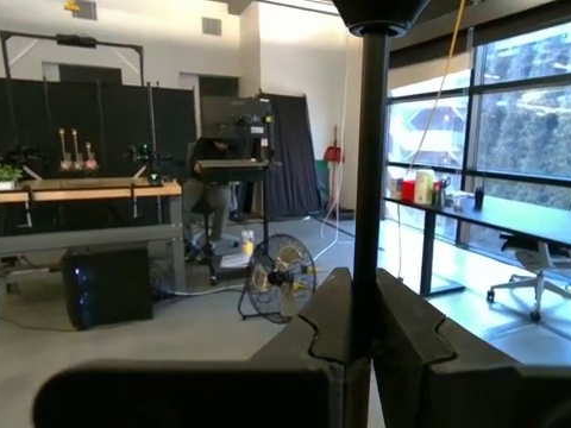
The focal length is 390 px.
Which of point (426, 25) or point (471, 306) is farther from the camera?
point (426, 25)

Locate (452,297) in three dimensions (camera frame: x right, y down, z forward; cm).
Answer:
(127.3, 63.8, 281.1)

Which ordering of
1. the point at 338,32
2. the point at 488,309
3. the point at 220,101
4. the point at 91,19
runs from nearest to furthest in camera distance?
the point at 488,309 < the point at 220,101 < the point at 91,19 < the point at 338,32

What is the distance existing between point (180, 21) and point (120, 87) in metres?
1.43

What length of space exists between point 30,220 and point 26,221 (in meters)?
0.12

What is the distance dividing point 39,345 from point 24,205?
85.3cm

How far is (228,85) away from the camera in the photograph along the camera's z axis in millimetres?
5387

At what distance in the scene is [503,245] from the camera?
269.6 centimetres

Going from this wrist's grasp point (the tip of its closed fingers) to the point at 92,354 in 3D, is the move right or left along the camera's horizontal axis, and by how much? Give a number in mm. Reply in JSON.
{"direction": "left", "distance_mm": 1070}

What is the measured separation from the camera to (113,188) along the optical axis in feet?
8.48

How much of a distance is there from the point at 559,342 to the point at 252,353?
5.982 ft

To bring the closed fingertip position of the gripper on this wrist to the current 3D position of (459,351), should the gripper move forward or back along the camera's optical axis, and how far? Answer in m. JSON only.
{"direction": "back", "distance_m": 0.049}

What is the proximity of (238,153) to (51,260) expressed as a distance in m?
1.57

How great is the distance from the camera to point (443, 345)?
0.06 m

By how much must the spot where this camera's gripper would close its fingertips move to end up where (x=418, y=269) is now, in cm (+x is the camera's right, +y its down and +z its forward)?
(115.0, 46.7, 318.2)

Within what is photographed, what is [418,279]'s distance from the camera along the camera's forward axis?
121.10 inches

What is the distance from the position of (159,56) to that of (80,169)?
107.60 inches

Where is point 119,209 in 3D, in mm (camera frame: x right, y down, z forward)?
(-1131, -28, 2755)

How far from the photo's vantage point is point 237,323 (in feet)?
8.16

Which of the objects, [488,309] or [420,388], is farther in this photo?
[488,309]

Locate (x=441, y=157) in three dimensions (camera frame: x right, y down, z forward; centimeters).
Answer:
(175.2, -63.3, 416.0)

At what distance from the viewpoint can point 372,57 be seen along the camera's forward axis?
8.6 centimetres

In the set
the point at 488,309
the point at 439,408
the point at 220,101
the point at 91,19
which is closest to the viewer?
the point at 439,408

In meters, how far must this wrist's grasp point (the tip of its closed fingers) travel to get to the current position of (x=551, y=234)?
1.91

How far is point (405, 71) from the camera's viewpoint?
459.1 centimetres

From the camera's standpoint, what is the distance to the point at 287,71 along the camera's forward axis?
5083mm
